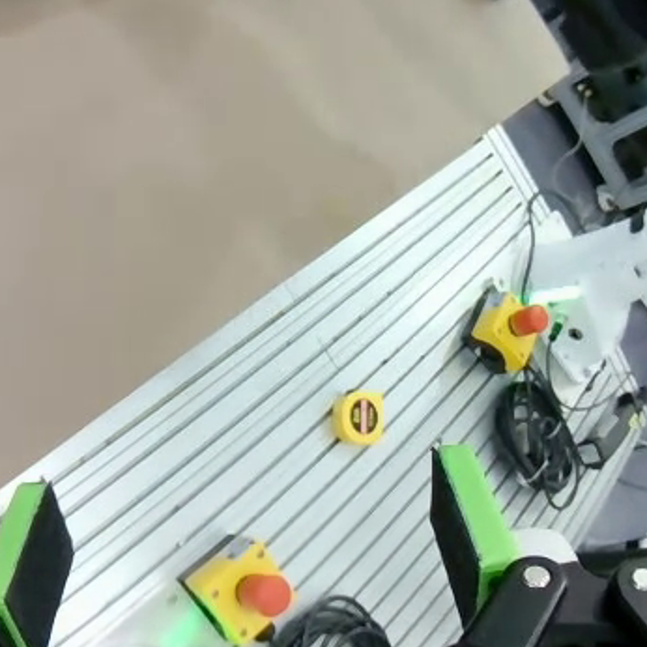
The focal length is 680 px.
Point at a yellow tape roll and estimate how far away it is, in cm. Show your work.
Location: (359, 417)
Edge pixels: (358, 389), (358, 445)
Span in pixels = 445 - 389 = 56 px
Actual span ~ 6.2 cm
Depth = focal length * actual span / span in pixels = 680 * 6.2 / 56 = 75.3 cm
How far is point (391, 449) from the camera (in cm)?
77.1
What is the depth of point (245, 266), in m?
0.567
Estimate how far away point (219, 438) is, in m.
0.670
